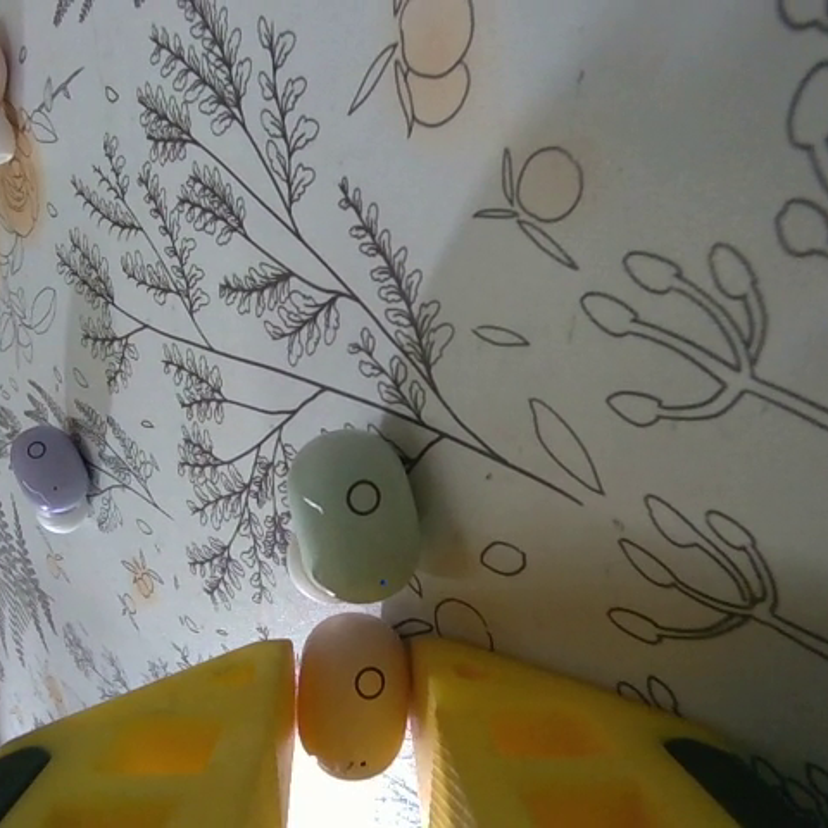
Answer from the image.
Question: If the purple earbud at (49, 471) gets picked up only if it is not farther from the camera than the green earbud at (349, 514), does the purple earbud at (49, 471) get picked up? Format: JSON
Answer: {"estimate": "no"}

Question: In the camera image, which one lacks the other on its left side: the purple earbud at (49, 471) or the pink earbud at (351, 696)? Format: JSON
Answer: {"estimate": "the purple earbud"}

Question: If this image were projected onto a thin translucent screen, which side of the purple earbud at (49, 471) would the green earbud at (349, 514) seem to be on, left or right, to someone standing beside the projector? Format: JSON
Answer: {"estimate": "right"}

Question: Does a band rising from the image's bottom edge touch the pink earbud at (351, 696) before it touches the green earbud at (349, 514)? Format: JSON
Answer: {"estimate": "yes"}

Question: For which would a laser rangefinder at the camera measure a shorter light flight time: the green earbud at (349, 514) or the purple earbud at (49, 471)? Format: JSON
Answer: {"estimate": "the green earbud"}

